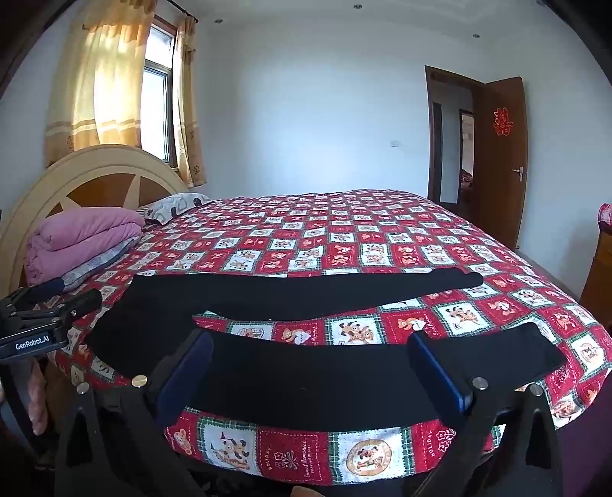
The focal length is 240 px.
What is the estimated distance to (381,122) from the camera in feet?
6.94

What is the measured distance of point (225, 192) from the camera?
250.4cm

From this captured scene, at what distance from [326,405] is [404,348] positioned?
139 mm

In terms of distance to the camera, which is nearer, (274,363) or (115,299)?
(274,363)

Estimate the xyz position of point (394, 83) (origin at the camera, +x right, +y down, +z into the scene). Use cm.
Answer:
(94.0, -196.3, 189.2)

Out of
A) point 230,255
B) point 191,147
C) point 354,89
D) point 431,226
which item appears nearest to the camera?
point 230,255

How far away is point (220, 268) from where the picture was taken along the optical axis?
602 mm

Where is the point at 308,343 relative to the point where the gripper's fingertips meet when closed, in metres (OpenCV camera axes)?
(-0.001, 0.088, 0.222)

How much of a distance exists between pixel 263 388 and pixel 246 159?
2.52 m

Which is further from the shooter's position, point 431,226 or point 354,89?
point 354,89

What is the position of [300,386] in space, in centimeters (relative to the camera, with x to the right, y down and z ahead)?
(-1.1, 16.2, 27.8)

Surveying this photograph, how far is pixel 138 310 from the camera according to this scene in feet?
1.29

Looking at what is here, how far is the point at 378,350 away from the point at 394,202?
109.0cm

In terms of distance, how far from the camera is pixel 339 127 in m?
2.17

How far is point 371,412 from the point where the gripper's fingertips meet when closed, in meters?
0.19

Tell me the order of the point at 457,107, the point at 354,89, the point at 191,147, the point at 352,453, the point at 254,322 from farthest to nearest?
the point at 457,107 → the point at 354,89 → the point at 191,147 → the point at 254,322 → the point at 352,453

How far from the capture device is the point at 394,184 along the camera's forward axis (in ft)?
7.88

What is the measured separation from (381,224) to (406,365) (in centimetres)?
70.6

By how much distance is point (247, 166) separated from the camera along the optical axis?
2376 millimetres

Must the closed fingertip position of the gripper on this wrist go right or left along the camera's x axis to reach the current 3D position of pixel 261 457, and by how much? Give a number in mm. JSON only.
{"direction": "left", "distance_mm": 57}

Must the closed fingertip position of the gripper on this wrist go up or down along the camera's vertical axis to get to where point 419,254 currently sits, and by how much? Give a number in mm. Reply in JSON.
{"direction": "up", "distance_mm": 60}

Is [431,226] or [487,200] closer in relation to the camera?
[431,226]

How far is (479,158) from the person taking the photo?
2183 mm

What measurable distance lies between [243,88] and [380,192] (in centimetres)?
192.4

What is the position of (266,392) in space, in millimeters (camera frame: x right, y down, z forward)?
(-55, 171, 273)

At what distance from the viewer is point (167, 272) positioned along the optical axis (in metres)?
0.59

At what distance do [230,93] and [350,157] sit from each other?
5.047 feet
